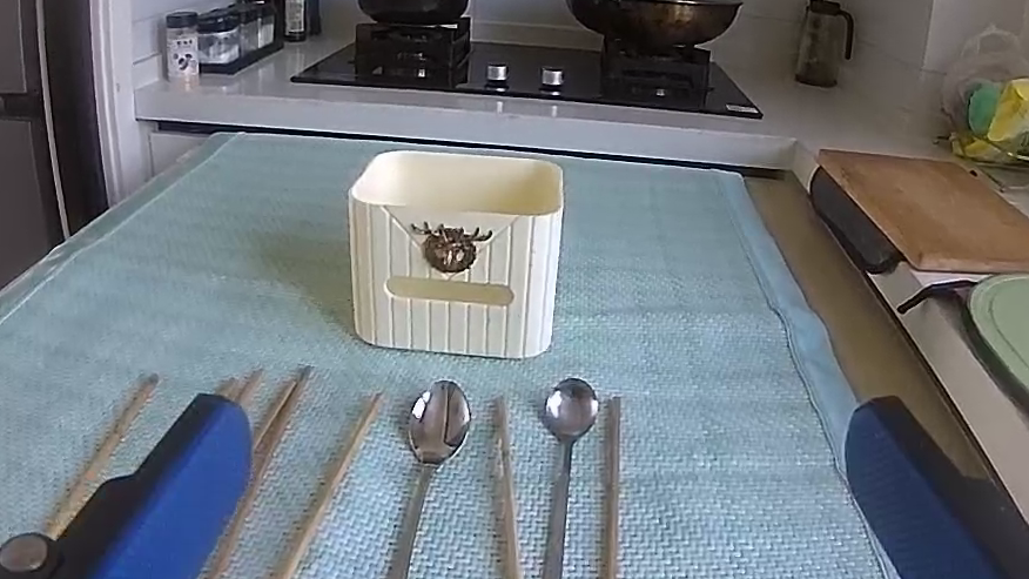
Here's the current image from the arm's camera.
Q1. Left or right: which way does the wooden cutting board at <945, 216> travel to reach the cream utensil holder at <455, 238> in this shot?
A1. left

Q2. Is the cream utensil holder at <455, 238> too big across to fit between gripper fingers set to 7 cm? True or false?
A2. True

